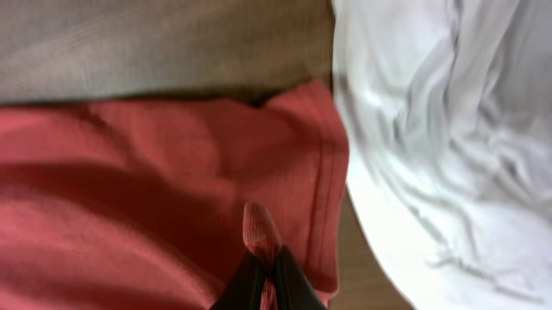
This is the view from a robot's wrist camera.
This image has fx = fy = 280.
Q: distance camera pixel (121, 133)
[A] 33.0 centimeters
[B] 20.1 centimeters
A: B
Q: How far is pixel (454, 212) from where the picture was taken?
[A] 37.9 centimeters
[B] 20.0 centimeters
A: B
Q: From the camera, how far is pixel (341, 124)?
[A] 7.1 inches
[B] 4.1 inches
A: A
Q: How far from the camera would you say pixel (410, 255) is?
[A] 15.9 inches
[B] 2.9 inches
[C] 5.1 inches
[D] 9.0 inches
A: D
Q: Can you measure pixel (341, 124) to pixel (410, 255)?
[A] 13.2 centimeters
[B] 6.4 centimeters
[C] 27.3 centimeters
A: A
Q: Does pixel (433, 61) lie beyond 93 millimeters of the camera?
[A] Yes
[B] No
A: A
